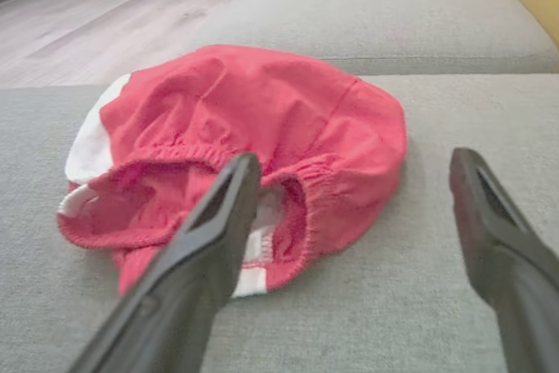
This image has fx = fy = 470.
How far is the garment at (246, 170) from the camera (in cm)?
27.7
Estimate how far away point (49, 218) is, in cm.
26.8
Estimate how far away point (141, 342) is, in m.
0.064
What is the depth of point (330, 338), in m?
0.197
